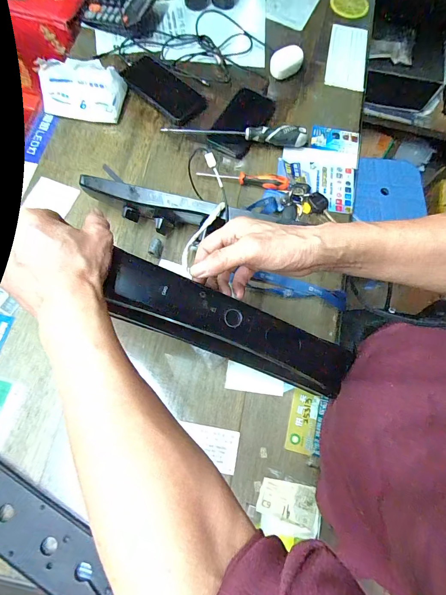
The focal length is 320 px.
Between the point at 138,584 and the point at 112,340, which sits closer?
the point at 138,584

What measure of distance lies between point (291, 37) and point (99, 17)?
1.370 ft

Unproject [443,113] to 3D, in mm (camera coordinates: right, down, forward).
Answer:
(680, -566, 977)

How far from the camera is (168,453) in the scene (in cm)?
18.7

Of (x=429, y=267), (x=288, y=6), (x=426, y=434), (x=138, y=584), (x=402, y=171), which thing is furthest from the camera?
(x=402, y=171)

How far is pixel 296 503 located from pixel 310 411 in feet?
0.38

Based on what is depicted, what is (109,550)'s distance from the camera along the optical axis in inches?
6.43

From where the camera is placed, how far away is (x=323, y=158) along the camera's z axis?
1.908 ft

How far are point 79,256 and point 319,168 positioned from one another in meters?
0.47

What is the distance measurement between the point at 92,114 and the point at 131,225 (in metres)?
0.25

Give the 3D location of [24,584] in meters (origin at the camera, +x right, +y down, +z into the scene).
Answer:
(-0.241, 0.348, 0.385)

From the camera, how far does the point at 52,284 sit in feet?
0.81

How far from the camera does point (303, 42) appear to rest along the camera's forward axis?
27.74 inches

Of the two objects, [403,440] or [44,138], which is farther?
[44,138]

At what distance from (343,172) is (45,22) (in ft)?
2.29

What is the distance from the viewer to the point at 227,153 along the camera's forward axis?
0.58 metres

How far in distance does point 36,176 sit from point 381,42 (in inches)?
39.82

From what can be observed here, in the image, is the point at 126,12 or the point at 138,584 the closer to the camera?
the point at 138,584

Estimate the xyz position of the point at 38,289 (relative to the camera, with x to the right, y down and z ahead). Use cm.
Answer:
(-14.6, -0.6, 25.0)

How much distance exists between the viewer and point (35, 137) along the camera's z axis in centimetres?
59.6

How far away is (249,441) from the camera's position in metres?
0.44

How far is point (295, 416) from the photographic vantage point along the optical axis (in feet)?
1.47

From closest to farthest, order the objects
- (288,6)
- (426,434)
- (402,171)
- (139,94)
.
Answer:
(426,434) → (139,94) → (288,6) → (402,171)
